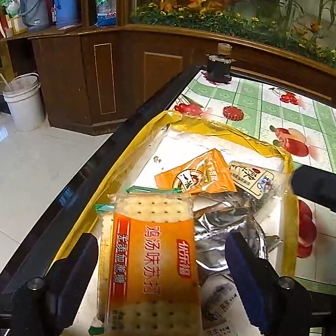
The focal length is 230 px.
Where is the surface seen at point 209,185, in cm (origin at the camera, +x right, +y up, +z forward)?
(4.1, -1.7, 22.9)

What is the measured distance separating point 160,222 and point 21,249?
0.543 ft

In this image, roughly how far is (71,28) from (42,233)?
1.397 metres

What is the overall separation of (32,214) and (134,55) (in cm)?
106.8

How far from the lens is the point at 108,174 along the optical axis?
0.222 metres

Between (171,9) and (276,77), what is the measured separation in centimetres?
67.4

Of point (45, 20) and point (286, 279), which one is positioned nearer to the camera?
point (286, 279)

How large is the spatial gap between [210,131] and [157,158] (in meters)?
0.081

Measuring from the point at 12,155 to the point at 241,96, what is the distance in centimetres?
157.1

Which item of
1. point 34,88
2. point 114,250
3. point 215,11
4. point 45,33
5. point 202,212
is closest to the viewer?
point 114,250

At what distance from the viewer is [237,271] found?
0.095 meters

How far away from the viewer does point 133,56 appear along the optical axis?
1.261 meters

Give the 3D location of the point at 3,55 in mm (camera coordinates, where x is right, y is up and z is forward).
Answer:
(-1320, 931, 1395)

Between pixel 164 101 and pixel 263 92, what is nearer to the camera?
pixel 164 101

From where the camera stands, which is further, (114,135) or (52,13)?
(52,13)

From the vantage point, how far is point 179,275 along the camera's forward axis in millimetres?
131

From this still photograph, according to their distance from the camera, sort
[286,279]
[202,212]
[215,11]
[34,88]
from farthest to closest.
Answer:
[34,88] → [215,11] → [202,212] → [286,279]

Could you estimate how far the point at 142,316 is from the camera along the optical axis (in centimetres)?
11.3

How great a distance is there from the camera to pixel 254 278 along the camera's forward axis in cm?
7.8

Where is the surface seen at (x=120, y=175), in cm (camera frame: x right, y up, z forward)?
(-5.0, -0.8, 24.1)

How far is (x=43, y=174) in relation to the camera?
4.290 ft

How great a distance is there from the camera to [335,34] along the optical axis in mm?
873

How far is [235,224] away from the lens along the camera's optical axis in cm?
19.2
